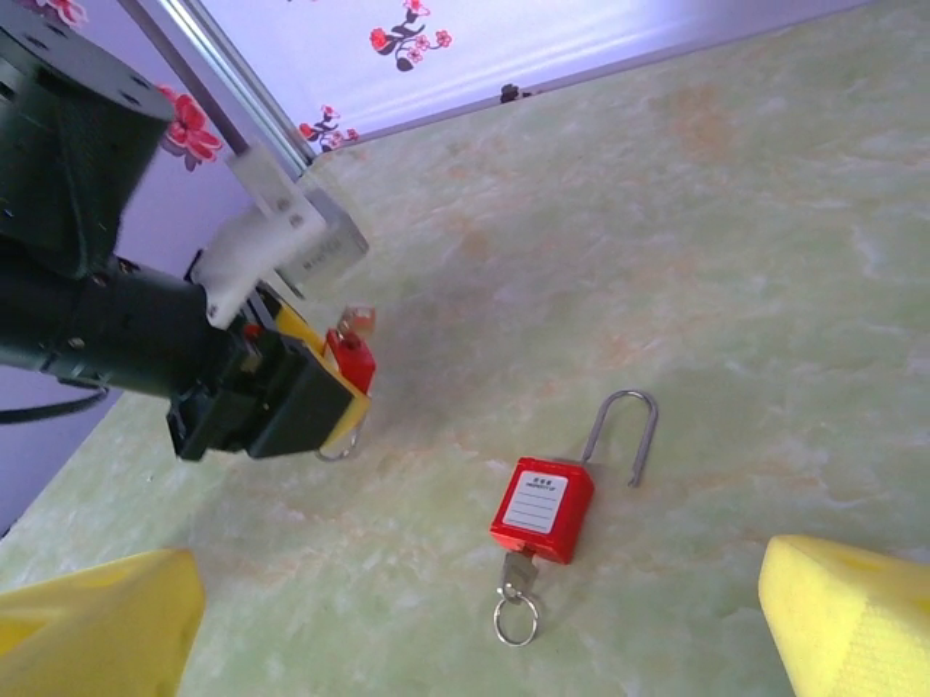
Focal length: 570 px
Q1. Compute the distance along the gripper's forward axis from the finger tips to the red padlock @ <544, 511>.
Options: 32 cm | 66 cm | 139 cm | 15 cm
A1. 15 cm

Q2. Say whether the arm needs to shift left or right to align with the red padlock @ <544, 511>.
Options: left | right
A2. right

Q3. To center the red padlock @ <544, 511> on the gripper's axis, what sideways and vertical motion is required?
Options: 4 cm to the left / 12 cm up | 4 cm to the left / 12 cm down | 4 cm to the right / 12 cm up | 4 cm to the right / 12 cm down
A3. 4 cm to the right / 12 cm down

